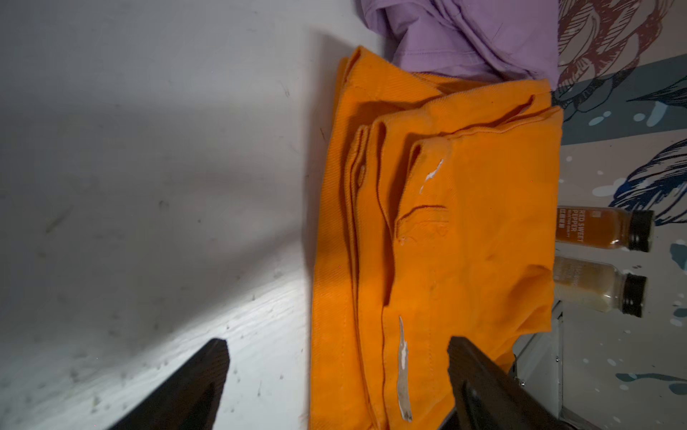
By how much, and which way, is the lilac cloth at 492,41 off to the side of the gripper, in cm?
12.9 right
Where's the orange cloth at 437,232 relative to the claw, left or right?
right
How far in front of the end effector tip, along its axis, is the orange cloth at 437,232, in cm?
8.0
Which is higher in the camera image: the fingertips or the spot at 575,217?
the spot at 575,217
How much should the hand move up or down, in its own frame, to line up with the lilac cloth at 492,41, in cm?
11.6 up
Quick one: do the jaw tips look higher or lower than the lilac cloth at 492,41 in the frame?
lower
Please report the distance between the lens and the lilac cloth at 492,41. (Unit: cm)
20.2
